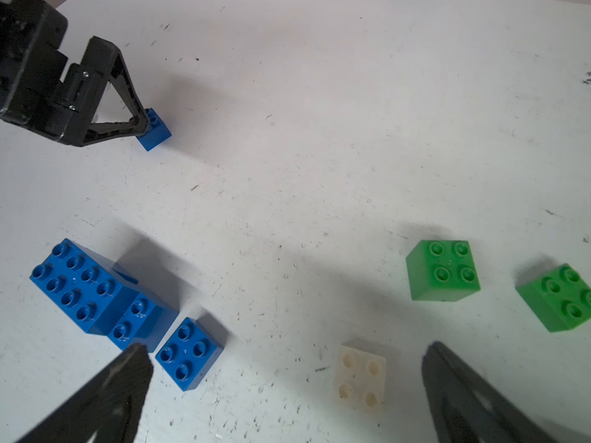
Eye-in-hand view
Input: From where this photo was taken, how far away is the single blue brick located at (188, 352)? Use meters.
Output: 0.193 meters
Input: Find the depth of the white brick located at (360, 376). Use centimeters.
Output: 17.6 centimeters
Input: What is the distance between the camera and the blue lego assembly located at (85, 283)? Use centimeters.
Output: 18.4 centimeters
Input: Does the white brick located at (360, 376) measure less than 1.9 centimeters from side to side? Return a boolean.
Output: False
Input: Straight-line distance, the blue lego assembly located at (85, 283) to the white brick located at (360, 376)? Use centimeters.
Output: 18.7 centimeters
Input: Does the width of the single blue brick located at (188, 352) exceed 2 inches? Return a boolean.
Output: False
